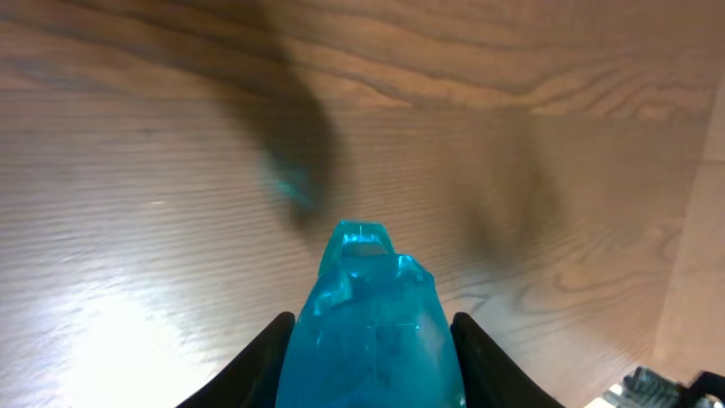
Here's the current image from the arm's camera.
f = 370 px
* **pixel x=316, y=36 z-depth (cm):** 20.6
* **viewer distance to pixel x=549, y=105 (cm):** 34.1
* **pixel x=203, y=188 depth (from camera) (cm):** 19.3
